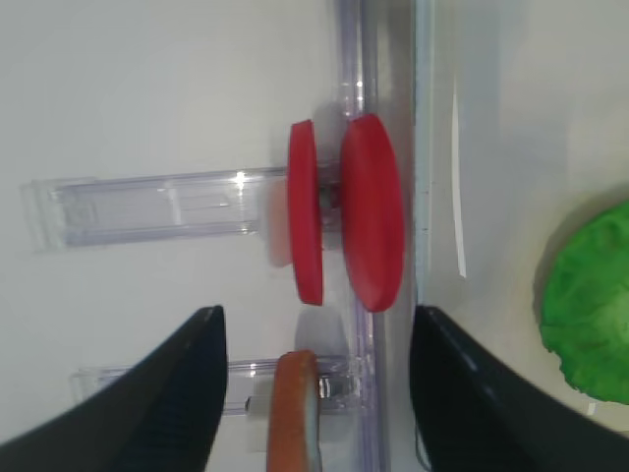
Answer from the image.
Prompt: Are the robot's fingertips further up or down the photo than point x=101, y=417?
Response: up

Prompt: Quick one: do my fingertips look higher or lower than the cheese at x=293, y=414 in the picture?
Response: higher

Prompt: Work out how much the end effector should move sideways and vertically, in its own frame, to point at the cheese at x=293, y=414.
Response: 0.010 m to the left / 0.084 m down

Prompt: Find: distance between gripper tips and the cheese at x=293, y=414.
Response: roughly 0.102 m

